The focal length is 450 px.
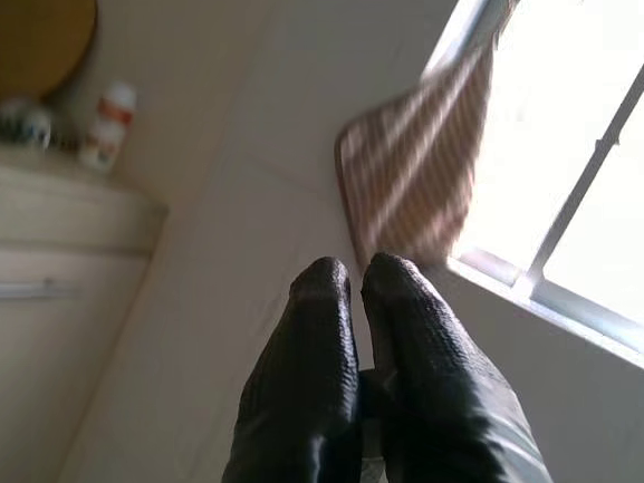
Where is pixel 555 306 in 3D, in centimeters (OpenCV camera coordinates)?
(27.7, 7.7, 53.9)

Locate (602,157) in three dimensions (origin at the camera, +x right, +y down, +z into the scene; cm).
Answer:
(33.7, -10.1, 54.6)

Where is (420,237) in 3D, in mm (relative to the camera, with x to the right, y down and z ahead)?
(114, -5, 529)

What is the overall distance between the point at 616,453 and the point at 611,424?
0.026 m

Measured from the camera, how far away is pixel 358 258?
54.7 centimetres

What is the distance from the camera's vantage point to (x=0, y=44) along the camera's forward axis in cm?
80.3

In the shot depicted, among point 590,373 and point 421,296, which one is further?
point 590,373

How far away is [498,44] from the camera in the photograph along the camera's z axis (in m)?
0.588

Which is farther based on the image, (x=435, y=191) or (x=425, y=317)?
(x=435, y=191)

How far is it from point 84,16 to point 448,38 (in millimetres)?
640

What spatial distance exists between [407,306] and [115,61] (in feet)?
2.845

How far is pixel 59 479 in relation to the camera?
2.603 feet

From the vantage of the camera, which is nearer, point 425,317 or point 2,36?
point 425,317

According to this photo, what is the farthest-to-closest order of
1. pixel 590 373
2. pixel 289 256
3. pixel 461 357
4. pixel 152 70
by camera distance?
pixel 152 70
pixel 289 256
pixel 590 373
pixel 461 357

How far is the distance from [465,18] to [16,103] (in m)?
0.696

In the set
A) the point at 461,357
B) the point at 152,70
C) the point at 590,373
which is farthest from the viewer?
the point at 152,70

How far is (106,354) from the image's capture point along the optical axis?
2.480 feet

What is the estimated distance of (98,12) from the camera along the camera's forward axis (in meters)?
0.805

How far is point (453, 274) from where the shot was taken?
51.9 cm

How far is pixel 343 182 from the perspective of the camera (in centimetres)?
56.2

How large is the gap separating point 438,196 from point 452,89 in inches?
5.51

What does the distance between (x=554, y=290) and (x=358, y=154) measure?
0.288 m

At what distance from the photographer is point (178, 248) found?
72.1 cm
